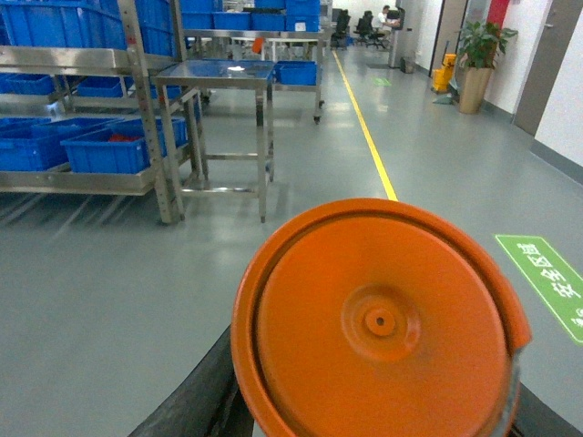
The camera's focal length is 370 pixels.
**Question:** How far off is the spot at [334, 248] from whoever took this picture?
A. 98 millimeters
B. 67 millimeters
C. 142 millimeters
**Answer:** B. 67 millimeters

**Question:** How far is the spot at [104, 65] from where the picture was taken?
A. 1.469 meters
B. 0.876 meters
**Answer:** A. 1.469 meters

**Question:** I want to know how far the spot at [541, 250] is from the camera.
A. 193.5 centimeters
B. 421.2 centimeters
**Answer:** A. 193.5 centimeters

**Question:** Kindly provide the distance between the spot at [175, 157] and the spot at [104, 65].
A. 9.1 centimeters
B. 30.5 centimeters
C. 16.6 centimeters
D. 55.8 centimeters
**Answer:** D. 55.8 centimeters

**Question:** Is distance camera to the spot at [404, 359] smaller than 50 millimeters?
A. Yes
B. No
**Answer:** B. No

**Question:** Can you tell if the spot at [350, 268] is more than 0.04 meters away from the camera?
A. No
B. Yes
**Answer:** B. Yes

